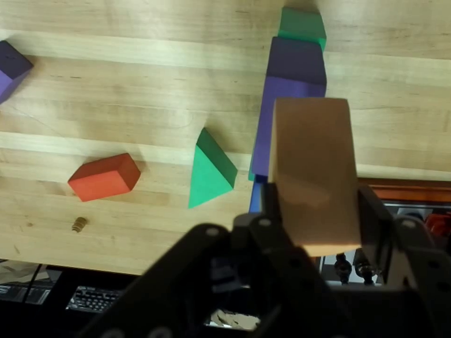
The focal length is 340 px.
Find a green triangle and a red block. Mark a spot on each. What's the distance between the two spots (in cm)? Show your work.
Green triangle: pixel (213, 183), depth ≈ 40.4 cm
Red block: pixel (104, 179), depth ≈ 41.9 cm
Gap across the image ≈ 13.4 cm
Depth gap = 41.9 - 40.4 = 1.5 cm
Total distance = √(gap across the image² + depth gap²) = √(13.4² + 1.5²) = 13.5 cm
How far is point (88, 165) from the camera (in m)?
0.449
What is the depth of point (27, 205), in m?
0.525
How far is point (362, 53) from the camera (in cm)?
33.5
